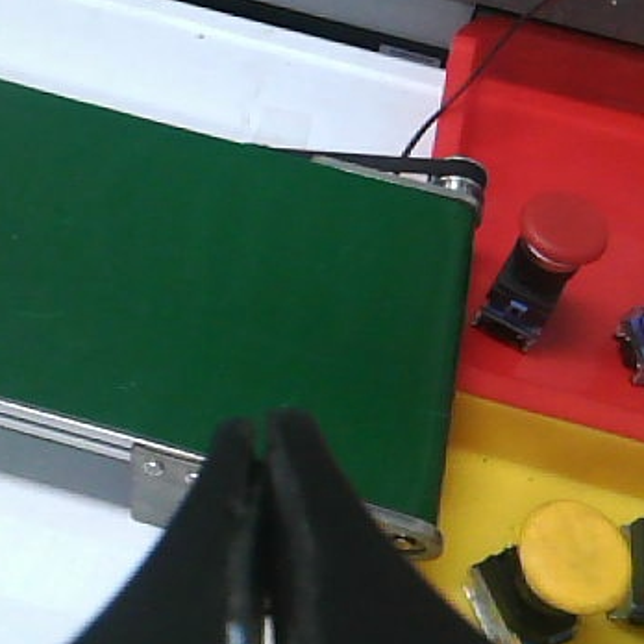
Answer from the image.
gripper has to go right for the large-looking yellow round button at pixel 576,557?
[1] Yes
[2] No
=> 1
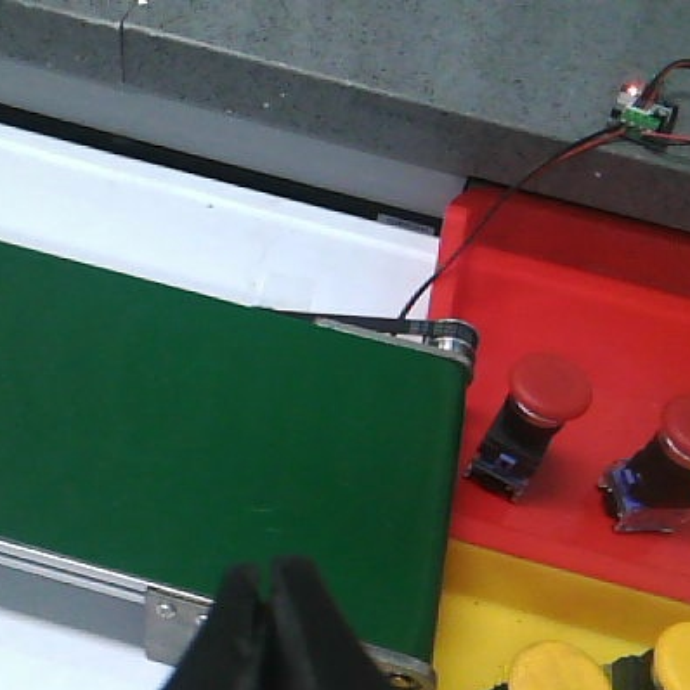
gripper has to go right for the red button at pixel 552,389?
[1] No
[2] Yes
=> 2
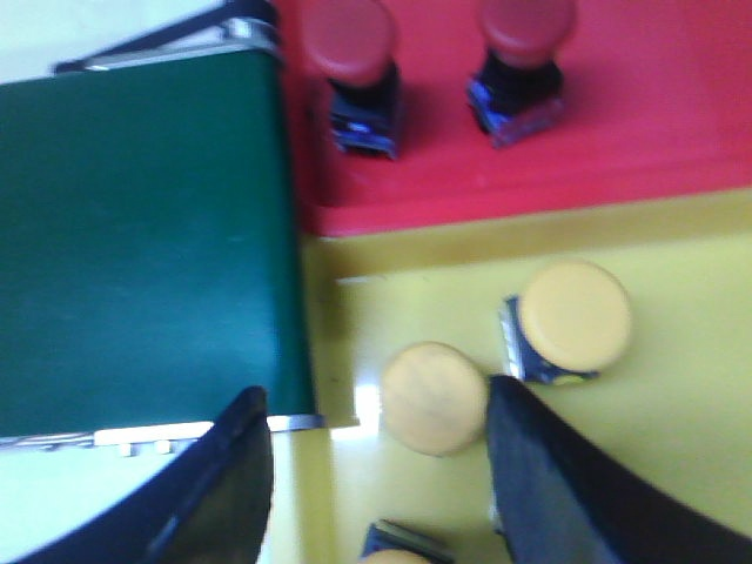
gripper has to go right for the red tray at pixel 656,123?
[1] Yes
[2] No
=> 1
